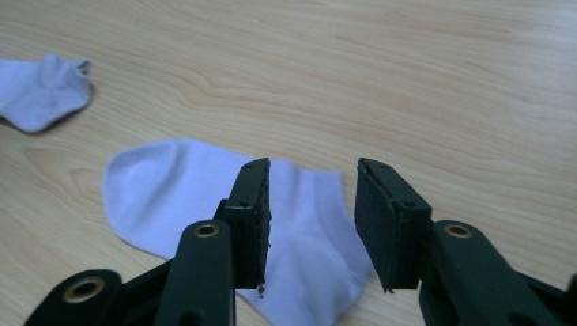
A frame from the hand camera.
Query: Find how much deeper the point at (34,46) is than the point at (313,179) in this image. I need it in millimeters. Roughly is fine. Spell it out.
Result: one hundred forty-four millimetres
Query: What's nearer the camera in this picture, the point at (517,41) or the point at (445,163)?
Result: the point at (445,163)
Query: Could you estimate how far the point at (419,75) is from the camera in millimeters? Roughly is fine. Spell it out.
Result: two hundred forty millimetres
Query: How far from the point at (445,163) is the point at (196,137) in millimeters? Roughly is fine. Spell it out.
Result: one hundred seventy-five millimetres
Query: Is the point at (196,137) at less than 500 millimetres from the camera?
Result: yes
